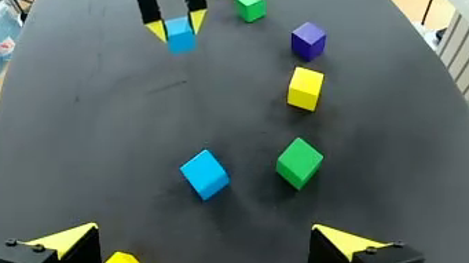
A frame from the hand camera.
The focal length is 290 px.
Tallying items from right to left across the image, does the purple cube at [307, 40] get tallied before the blue cube at [206, 175]? Format: JSON Answer: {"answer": "yes"}
If paper is unrolled rightward across the image from beyond both, which of the blue cube at [206, 175] or the purple cube at [307, 40] vanishes under it first? Format: JSON Answer: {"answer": "the blue cube"}
